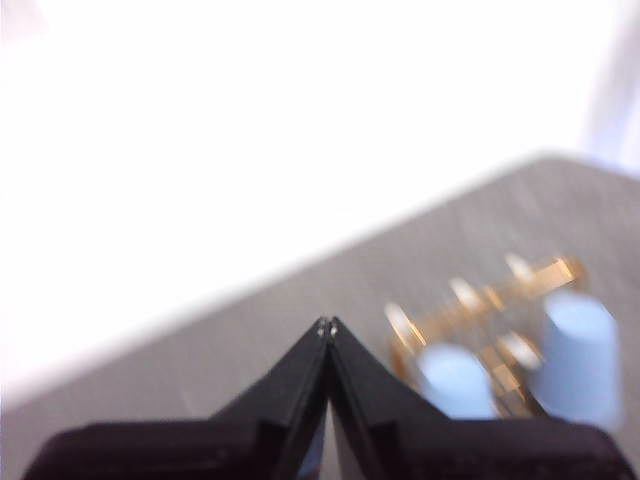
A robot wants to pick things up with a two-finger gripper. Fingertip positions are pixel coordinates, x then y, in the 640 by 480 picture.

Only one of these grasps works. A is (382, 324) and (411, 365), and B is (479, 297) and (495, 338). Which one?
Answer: B

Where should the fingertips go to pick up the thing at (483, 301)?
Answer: [[492, 284], [543, 313]]

